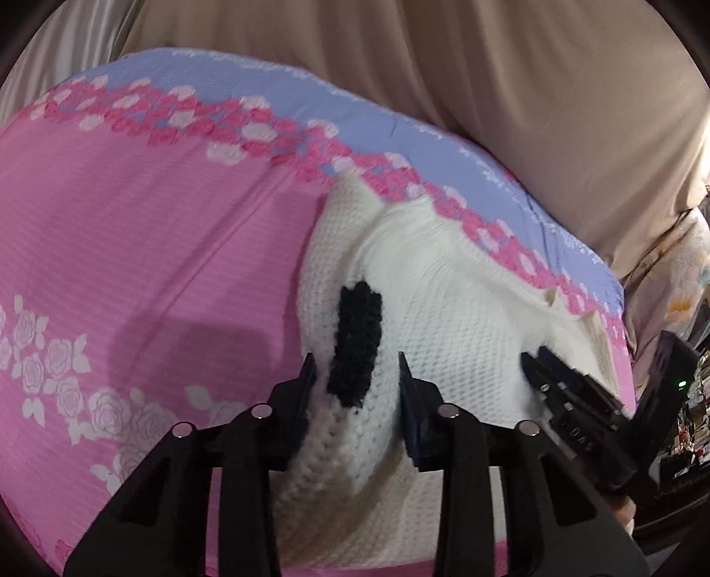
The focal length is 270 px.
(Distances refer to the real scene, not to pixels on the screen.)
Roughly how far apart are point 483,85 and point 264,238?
1.483 feet

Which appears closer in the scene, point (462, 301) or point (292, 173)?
point (462, 301)

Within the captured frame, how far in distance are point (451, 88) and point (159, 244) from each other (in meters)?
0.502

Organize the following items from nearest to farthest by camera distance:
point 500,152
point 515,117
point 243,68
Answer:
1. point 243,68
2. point 515,117
3. point 500,152

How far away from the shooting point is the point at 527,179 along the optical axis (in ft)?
1.529

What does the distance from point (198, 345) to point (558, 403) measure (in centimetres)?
24.6

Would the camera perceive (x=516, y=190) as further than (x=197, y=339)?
Yes

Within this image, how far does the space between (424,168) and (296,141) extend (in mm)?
168

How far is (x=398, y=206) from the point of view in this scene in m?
0.179

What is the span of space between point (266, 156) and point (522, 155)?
486 millimetres

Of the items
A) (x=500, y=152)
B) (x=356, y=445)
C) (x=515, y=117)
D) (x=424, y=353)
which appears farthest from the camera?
(x=500, y=152)

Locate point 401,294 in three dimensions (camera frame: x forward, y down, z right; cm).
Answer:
(14.7, 0.2, 2.5)

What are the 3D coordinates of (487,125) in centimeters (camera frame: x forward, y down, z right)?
(40.2, -31.1, 25.1)

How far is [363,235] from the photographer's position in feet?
0.489

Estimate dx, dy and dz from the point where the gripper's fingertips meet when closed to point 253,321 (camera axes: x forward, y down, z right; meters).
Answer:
(0.003, -0.019, -0.052)

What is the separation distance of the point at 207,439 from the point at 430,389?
7.9cm

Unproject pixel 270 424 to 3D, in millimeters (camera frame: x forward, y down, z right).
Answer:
(72, 40, -25)

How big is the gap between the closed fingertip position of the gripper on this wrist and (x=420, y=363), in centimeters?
3.4

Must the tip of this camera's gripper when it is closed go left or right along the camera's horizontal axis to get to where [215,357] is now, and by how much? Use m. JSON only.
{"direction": "left", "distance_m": 0.067}

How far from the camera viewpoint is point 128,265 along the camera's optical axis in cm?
11.2

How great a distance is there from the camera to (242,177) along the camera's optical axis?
17.9cm

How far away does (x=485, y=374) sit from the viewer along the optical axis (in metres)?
0.149

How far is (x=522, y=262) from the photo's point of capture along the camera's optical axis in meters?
0.315

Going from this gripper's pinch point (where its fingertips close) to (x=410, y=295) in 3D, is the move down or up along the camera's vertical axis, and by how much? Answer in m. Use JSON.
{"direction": "up", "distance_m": 0.032}

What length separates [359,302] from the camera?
11.4 centimetres

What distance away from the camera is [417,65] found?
1.156 feet
